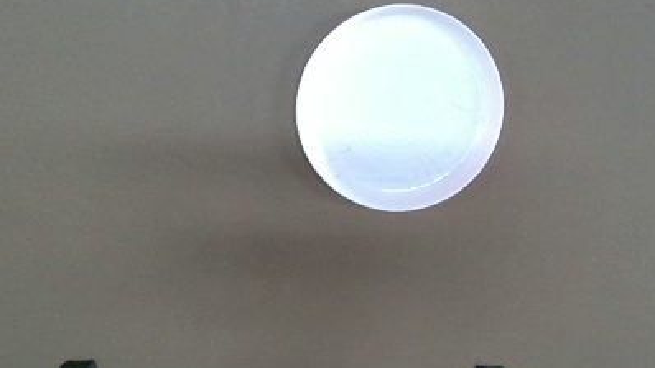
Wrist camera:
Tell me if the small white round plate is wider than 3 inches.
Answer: yes
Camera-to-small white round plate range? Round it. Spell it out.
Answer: twenty-three inches
